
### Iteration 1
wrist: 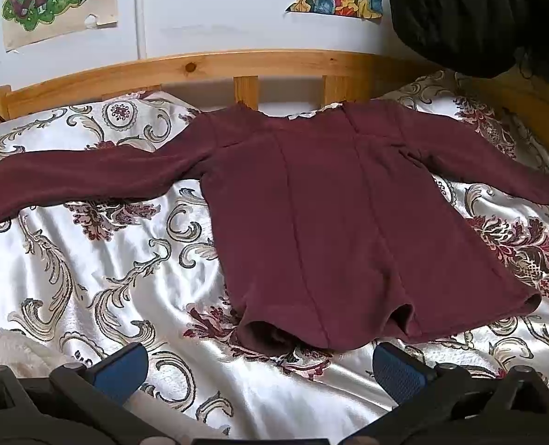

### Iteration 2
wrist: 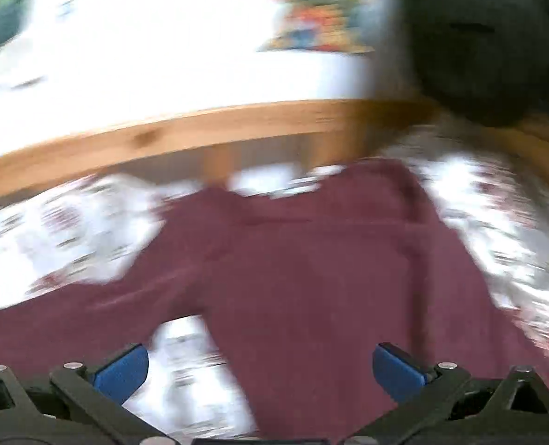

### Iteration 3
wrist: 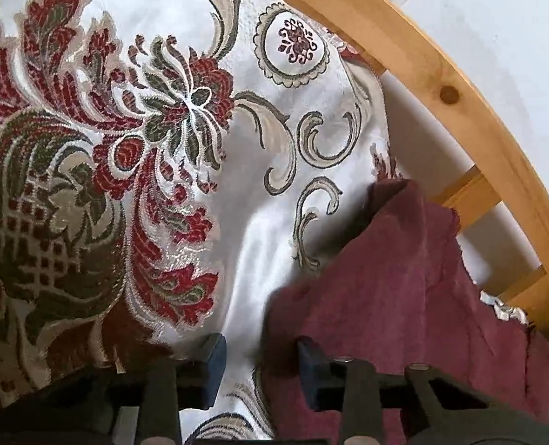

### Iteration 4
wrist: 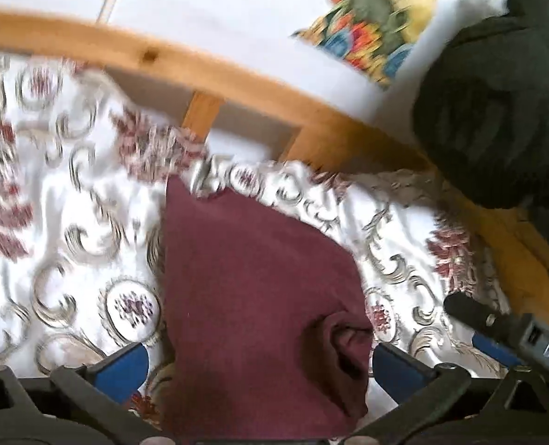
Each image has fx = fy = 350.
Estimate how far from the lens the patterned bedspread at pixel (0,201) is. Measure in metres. 0.267
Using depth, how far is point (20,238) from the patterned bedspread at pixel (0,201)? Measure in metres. 0.046
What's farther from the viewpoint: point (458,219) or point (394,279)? point (458,219)
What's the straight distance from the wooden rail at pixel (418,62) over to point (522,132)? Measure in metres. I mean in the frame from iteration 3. 0.190
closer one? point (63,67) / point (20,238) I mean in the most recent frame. point (20,238)
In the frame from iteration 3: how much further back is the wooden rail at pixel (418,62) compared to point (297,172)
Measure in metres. 0.048
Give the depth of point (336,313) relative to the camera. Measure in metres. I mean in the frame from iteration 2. 0.346
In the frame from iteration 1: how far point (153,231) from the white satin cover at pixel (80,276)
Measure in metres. 0.124
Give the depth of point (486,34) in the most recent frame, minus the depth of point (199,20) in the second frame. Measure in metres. -0.092
